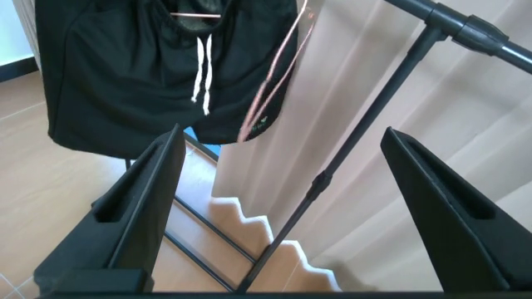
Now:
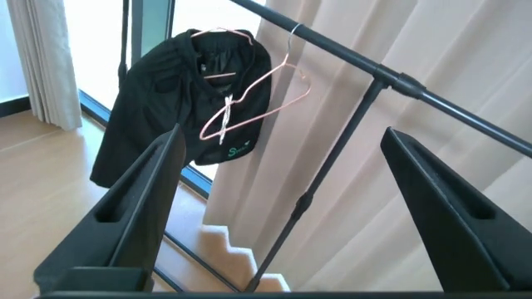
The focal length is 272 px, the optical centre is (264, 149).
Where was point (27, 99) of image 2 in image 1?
[33, 59]
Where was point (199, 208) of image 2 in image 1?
[213, 174]
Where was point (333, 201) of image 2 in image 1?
[356, 174]
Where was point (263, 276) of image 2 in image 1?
[280, 244]
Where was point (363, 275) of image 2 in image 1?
[384, 252]
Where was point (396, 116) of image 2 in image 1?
[441, 77]
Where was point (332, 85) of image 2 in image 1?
[361, 36]
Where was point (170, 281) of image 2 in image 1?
[183, 247]
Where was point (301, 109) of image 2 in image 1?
[322, 68]
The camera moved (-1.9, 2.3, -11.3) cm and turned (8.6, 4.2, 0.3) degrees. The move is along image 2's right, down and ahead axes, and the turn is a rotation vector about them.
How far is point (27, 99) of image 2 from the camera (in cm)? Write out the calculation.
Match in image 1: (33, 59)
Lens distortion: too large to triangulate
Estimated depth ≈ 163.3 cm
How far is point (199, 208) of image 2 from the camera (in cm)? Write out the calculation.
Match in image 1: (213, 174)
Lens distortion: small
Corrected for the turn = (213, 174) rotated by (-8.6, -4.2, -0.3) degrees = (191, 217)
Disparity in y = 217 − 208 = 9 px, too small to triangulate
Estimated depth ≈ 155.9 cm
